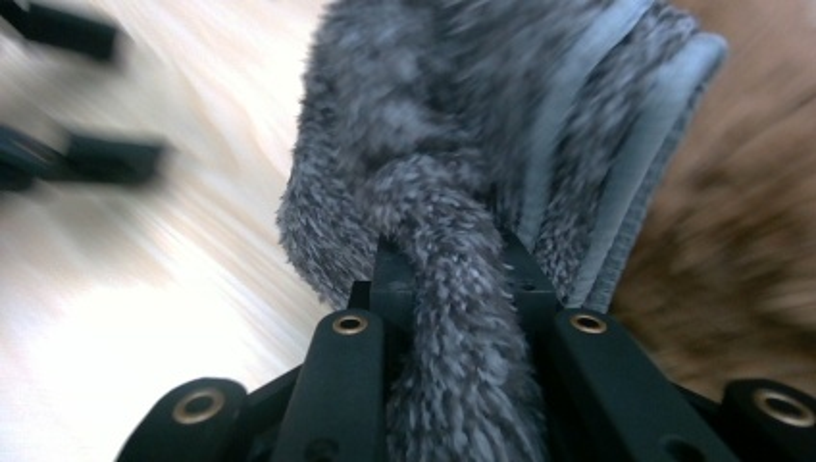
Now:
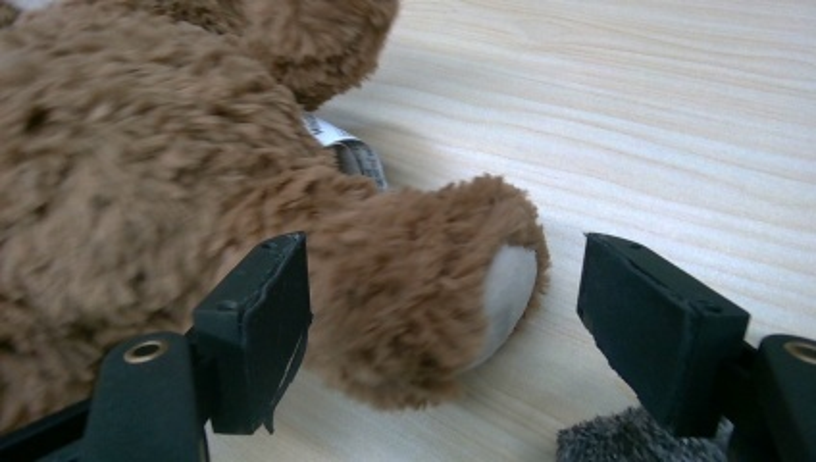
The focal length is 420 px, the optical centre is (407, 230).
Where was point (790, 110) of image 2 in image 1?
out of view
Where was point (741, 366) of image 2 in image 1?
on the gripper
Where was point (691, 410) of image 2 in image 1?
on the gripper
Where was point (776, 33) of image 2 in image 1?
out of view
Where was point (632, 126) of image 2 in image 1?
out of view
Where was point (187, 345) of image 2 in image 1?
on the gripper
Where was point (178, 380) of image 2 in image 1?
on the gripper
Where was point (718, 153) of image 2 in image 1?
out of view
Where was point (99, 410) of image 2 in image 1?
on the gripper
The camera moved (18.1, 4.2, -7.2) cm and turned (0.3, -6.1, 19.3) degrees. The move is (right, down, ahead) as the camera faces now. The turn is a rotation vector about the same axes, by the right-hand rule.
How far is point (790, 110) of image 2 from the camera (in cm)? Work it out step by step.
Same point in image 1: out of view, so can't triangulate
Estimated depth ≈ 18.9 cm
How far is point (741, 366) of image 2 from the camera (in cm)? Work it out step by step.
Same point in image 1: it moves with the camera, so can't triangulate
Estimated depth ≈ 6.6 cm
